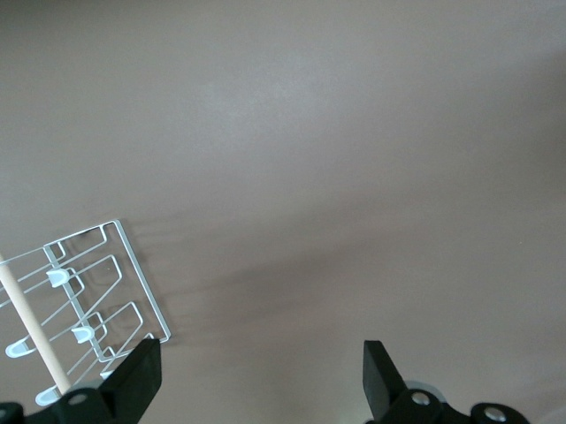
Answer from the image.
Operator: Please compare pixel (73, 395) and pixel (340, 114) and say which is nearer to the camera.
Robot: Pixel (73, 395)
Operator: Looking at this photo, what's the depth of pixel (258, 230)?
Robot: 0.571 metres
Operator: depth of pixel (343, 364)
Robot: 0.620 metres
